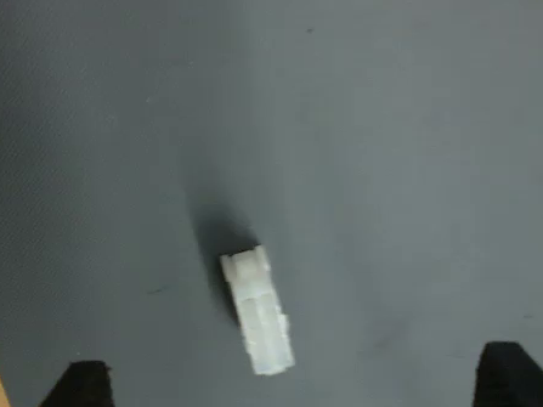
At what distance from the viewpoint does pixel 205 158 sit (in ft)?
0.619

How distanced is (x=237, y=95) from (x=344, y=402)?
9.8 centimetres

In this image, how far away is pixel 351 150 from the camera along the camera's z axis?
0.194 metres

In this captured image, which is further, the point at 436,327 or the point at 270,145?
the point at 436,327

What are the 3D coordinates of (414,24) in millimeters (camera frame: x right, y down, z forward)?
(36, -45, 186)

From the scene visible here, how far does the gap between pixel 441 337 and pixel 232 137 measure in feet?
0.284

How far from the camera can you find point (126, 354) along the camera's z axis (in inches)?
8.00

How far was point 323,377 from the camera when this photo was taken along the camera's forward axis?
0.216 metres

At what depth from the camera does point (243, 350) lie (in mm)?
208

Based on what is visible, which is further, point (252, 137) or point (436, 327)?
point (436, 327)

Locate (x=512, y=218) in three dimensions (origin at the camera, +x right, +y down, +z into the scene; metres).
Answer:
(0.067, 0.004, 0.208)

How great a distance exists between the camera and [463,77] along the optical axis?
0.632ft

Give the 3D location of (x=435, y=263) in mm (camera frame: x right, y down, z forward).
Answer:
(46, 17, 209)

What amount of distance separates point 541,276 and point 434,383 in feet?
0.145

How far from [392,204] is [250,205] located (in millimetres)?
39

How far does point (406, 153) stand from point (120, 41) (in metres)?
0.079

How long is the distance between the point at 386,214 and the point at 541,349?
0.067 m

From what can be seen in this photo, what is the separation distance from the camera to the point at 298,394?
0.709 ft

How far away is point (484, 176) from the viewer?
203 millimetres

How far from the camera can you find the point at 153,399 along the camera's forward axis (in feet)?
0.687

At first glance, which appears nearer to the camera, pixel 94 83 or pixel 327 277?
pixel 94 83
